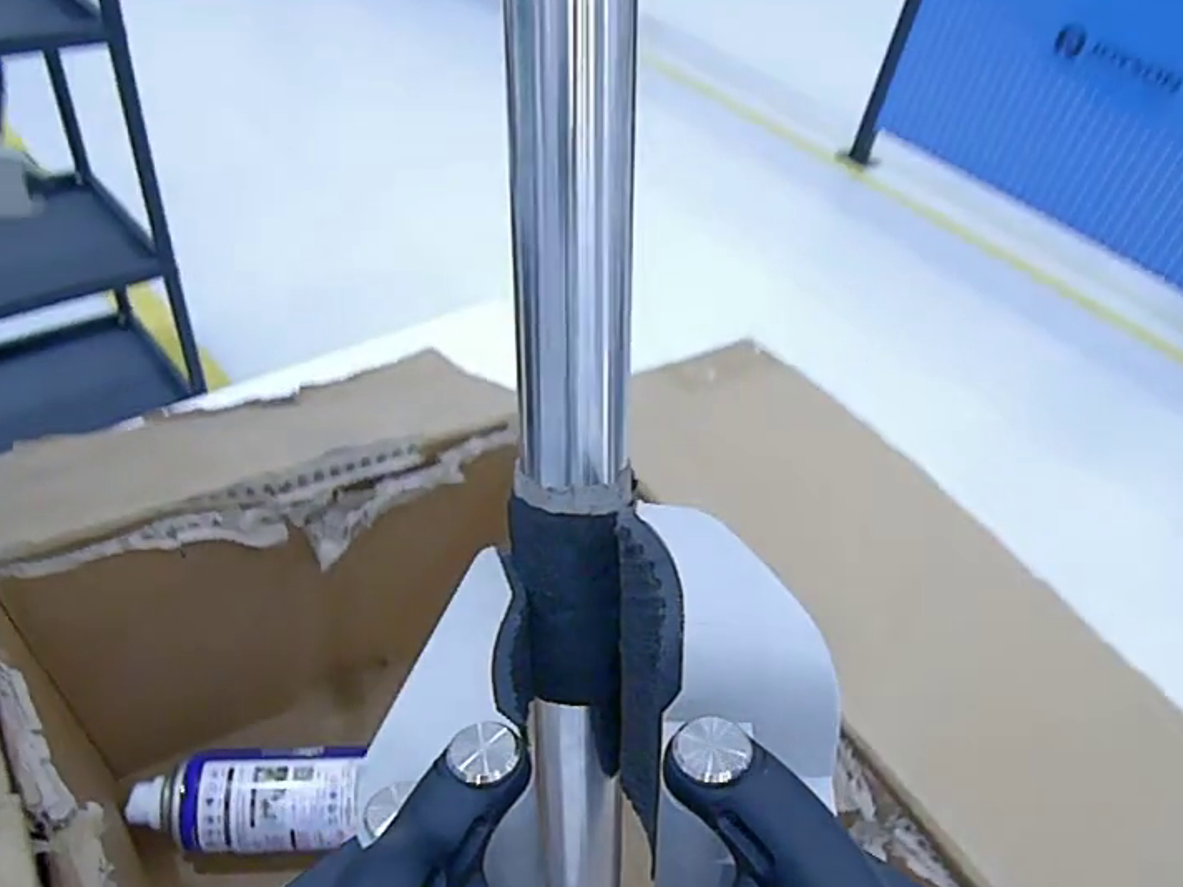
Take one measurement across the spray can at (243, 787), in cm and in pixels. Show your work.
Real size: about 4.2 cm
Opposite edges: (243, 751), (243, 856)
Apparent size = 856 - 751 = 105 px
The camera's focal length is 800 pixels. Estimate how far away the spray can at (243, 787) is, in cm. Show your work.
Distance = focal length * real size / apparent size = 800 * 4.2 / 105 = 32.0 cm
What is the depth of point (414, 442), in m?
0.334
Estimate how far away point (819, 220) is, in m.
2.584
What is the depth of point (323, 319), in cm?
174.5
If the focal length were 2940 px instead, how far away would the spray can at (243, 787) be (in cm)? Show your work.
Distance = focal length * real size / apparent size = 2940 * 4.2 / 105 = 117.6 cm
